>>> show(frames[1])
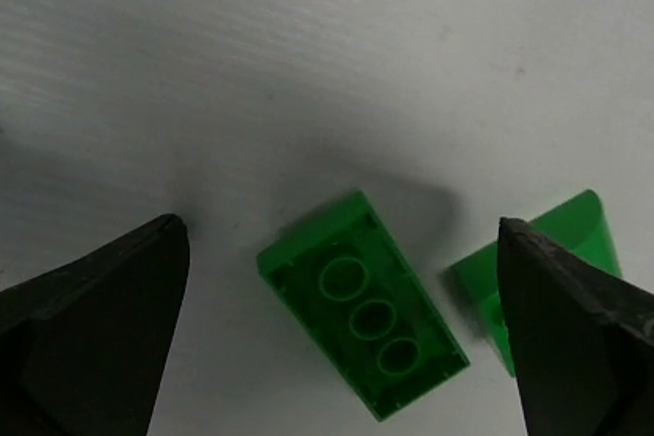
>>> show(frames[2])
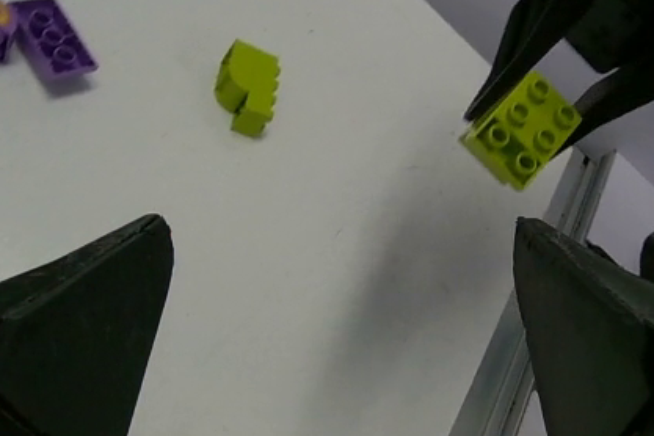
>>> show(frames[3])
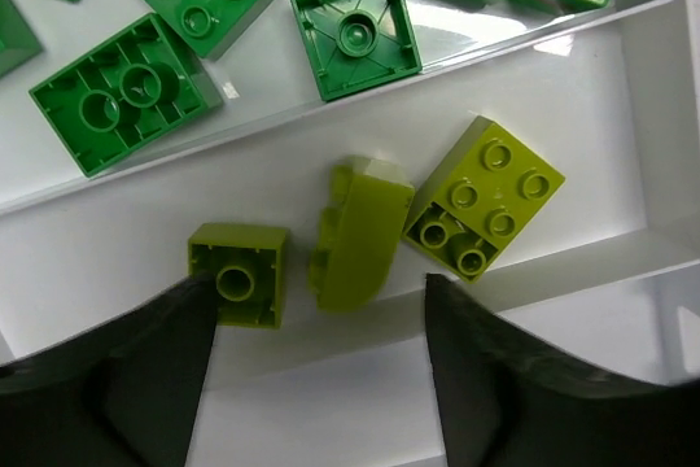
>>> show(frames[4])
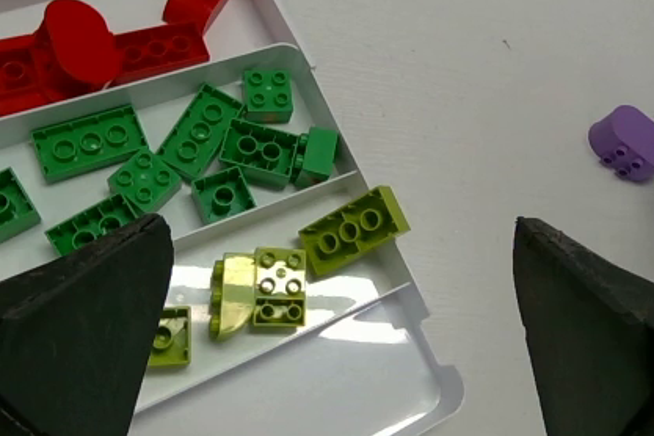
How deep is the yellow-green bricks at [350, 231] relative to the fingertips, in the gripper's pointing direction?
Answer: ~0.132m
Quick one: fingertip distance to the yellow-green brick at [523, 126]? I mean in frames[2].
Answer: ~0.147m
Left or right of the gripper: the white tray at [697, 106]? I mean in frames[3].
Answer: Right
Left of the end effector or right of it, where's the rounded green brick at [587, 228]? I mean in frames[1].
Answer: Right
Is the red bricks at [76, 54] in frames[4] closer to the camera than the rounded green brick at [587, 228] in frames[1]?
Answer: Nope
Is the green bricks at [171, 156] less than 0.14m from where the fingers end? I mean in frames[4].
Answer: Nope
